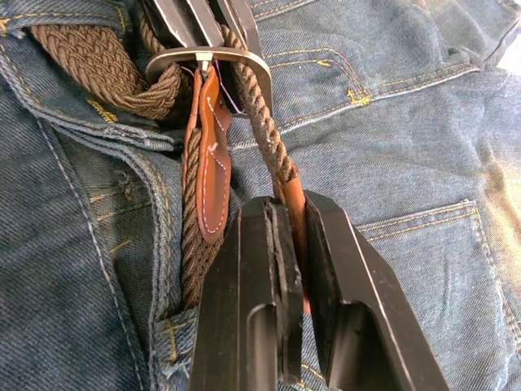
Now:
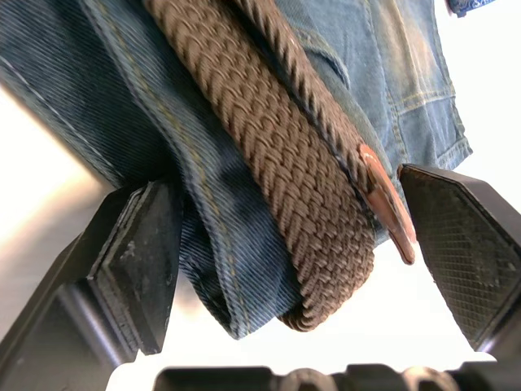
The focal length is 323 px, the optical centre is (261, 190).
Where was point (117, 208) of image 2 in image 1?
on the gripper
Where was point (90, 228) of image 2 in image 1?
on the gripper
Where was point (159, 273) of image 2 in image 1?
on the gripper
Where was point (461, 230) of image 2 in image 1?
on the gripper
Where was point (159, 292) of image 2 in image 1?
on the gripper
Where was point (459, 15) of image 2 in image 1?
out of view
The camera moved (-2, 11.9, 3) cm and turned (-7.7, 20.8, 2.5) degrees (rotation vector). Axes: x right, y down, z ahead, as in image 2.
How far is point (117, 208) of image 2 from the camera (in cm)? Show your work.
Same point in image 1: it moves with the camera, so can't triangulate
Depth: about 6.9 cm
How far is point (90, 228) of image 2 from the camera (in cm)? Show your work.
Same point in image 1: it moves with the camera, so can't triangulate
Depth: about 6.5 cm
